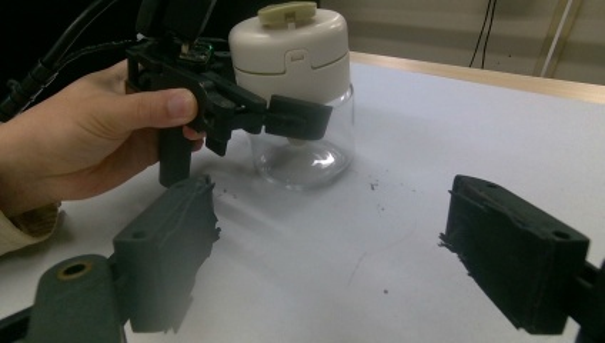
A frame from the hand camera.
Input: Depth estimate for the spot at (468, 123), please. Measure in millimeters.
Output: ~291 mm.
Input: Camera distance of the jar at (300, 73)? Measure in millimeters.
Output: ~185 mm.
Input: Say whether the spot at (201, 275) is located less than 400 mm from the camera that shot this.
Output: Yes.
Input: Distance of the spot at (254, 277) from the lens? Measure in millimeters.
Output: ~184 mm.
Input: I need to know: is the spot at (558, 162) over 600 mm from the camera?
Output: No.
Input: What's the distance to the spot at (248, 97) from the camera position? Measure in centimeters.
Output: ~18 cm.
